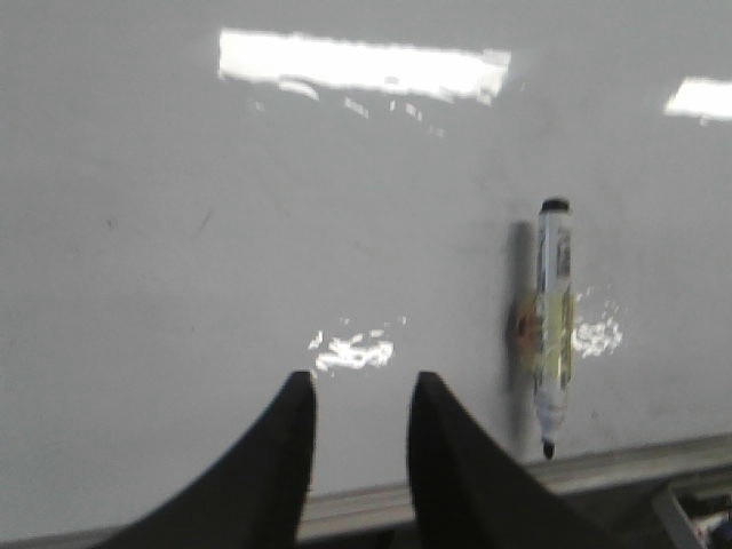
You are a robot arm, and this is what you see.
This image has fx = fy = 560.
The image puts the spot at pixel <70, 207> at a depth of twenty-two centimetres.
By my estimate, the spot at pixel <476, 359> is twenty-eight centimetres from the camera.
The estimated depth of the spot at pixel <653, 165> from the camera is thirty-three centimetres.
The 3D distance between the spot at pixel <535, 264> and the spot at pixel <70, 207> comes to twenty-two centimetres.
